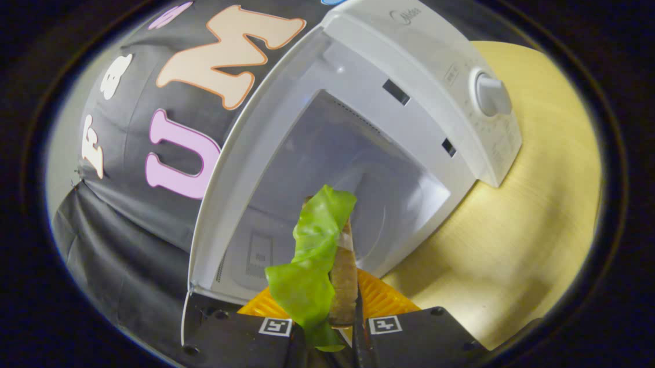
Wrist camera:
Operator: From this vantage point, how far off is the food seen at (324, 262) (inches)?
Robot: 3.6
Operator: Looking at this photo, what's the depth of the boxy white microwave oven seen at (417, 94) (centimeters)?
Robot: 10.3
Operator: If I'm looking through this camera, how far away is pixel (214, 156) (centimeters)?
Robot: 44.5
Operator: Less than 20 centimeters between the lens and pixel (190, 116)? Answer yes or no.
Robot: no
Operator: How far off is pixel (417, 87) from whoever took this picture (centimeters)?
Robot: 9.7
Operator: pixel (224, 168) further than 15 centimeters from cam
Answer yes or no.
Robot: no
